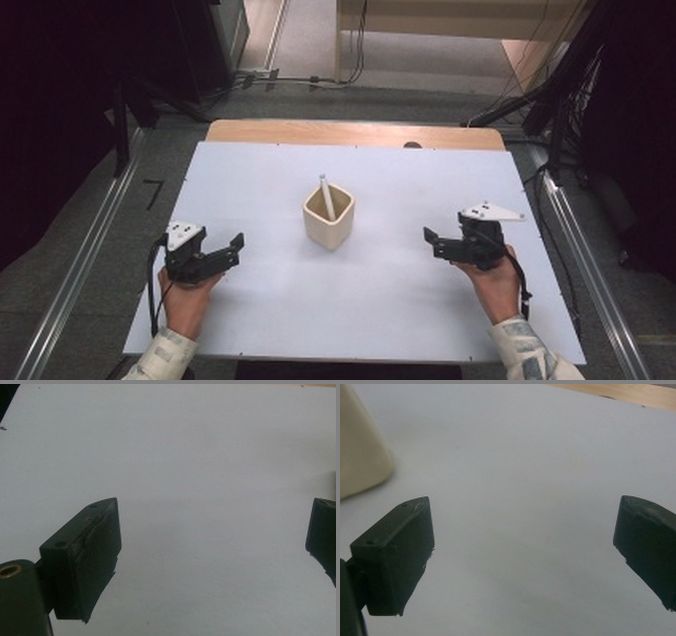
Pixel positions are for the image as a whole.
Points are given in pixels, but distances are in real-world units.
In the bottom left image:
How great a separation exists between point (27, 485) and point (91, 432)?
84 mm

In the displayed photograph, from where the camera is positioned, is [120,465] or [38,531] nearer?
[38,531]

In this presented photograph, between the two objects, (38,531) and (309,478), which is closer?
(38,531)

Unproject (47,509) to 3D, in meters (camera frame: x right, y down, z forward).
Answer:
(-0.089, 0.000, 0.185)

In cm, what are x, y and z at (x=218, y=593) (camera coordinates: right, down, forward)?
(3.3, 5.4, 15.1)

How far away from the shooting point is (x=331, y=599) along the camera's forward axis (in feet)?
0.499

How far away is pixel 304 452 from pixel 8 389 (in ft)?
4.166

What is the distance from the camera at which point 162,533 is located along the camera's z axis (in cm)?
17.7

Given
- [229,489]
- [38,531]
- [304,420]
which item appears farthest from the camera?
[304,420]

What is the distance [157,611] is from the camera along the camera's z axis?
0.142m

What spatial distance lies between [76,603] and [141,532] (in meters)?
0.109

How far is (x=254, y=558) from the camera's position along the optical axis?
169mm

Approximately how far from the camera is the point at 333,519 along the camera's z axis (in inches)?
3.22

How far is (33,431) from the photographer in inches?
9.53

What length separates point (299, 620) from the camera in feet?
0.467

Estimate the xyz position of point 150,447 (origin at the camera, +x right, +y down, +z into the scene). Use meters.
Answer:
(-0.017, -0.062, 0.239)

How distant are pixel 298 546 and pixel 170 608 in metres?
0.110

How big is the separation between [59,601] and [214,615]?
10.1 centimetres

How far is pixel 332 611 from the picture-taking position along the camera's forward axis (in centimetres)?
14.7

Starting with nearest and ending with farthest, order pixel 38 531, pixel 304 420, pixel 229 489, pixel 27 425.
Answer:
1. pixel 38 531
2. pixel 229 489
3. pixel 27 425
4. pixel 304 420

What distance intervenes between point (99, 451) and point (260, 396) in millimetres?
251

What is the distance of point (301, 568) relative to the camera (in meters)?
0.165

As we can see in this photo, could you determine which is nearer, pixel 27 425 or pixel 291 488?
pixel 291 488
